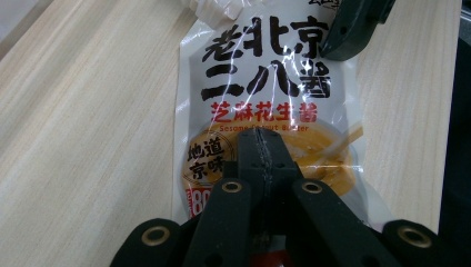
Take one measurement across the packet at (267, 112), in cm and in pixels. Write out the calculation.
Physical size ≈ 9.5 cm
Edges: (176, 110), (361, 115)
Size in the image = √((361 - 176)² + (115 - 110)²) = 185 px
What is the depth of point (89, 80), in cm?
12.0
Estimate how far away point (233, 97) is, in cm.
9.7
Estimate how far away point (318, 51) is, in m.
0.108
